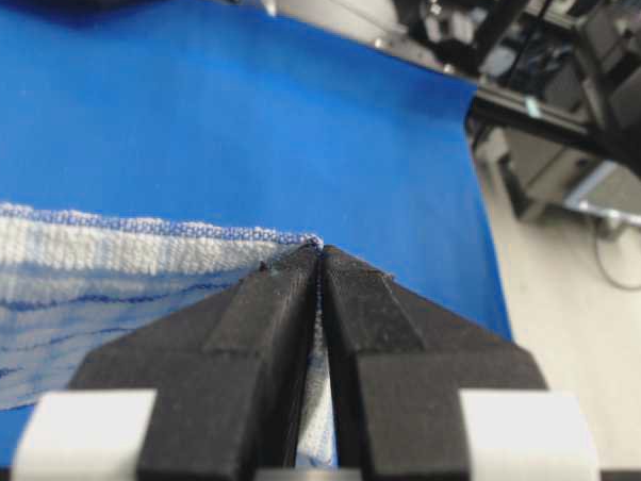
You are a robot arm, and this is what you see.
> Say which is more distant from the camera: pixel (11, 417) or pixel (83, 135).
pixel (83, 135)
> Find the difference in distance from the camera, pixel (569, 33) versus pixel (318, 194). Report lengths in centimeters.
about 26.9 centimetres
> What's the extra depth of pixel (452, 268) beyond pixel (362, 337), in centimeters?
about 32.5 centimetres
